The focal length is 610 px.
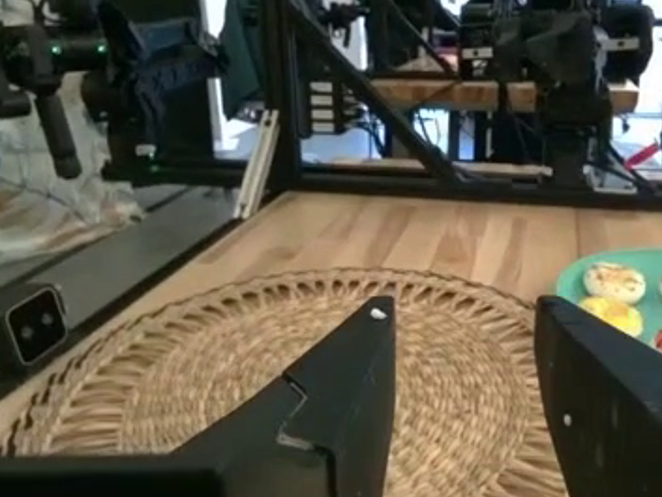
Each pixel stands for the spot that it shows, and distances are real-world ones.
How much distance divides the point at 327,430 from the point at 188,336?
422 mm

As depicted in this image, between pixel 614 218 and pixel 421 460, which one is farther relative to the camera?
pixel 614 218

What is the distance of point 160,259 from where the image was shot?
0.629m

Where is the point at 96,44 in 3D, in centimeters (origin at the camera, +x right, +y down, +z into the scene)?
(-27.3, -24.2, 75.6)

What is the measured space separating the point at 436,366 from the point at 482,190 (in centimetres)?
37.8

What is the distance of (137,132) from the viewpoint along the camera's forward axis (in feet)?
2.738

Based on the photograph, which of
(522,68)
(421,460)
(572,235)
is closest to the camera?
(421,460)

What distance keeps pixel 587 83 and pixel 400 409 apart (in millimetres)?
365

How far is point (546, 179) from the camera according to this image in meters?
0.721

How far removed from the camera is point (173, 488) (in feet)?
0.122

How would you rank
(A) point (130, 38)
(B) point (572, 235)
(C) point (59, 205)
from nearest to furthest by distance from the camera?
(B) point (572, 235) → (A) point (130, 38) → (C) point (59, 205)

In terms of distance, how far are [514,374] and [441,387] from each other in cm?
5.2

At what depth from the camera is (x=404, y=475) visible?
32.3 cm

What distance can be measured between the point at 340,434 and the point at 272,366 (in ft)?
1.205

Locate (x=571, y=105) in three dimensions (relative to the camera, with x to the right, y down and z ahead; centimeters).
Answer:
(27.1, -16.1, 65.6)

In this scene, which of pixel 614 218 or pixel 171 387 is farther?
pixel 614 218

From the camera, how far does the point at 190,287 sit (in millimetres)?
562

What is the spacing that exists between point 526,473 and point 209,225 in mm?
485

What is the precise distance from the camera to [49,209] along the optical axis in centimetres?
259.4

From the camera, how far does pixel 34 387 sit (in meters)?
0.422

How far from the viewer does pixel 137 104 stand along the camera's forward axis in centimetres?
81.5

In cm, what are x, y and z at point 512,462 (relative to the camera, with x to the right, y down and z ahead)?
(9.9, 11.6, 32.4)

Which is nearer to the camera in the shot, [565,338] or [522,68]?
[565,338]
